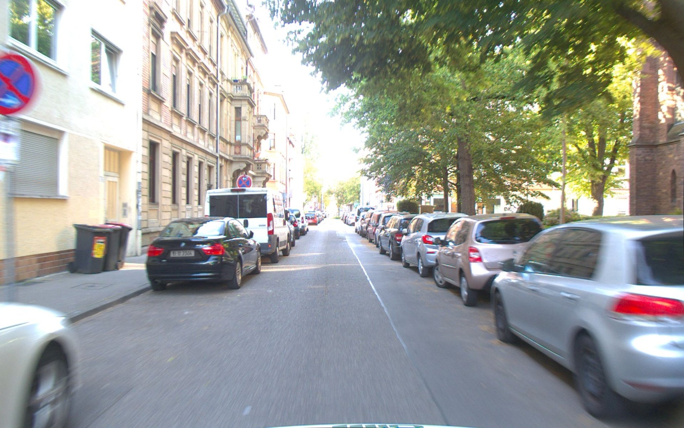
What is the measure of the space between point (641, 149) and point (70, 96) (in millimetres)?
29868

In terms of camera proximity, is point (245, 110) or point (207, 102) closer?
point (207, 102)

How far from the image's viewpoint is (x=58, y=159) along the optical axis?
12792 mm

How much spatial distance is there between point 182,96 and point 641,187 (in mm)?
25107

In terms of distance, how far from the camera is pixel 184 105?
24.0 meters

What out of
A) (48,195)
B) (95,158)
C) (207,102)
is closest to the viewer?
(48,195)

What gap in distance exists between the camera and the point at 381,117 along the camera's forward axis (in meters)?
26.2

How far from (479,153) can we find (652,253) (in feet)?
103

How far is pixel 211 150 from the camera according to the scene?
93.8ft

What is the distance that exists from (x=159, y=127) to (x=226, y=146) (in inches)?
549

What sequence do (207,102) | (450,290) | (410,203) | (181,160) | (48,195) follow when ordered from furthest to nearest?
(410,203) → (207,102) → (181,160) → (48,195) → (450,290)

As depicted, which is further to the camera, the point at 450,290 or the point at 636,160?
the point at 636,160

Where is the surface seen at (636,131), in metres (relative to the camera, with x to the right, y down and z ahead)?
(16.46, -4.31, 32.73)

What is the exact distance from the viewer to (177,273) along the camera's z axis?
10.8 m

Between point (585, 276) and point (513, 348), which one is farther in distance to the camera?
point (513, 348)

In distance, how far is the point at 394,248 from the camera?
19.1 metres

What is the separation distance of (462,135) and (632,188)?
10.4 metres

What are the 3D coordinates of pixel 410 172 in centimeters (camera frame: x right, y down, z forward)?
(445, -258, 4084)

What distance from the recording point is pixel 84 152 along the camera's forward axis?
1404 cm

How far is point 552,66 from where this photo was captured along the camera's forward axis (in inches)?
462

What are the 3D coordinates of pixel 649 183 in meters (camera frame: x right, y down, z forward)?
(17.06, -1.45, 32.45)

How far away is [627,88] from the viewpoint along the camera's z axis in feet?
141

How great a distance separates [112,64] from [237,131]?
18.7 meters
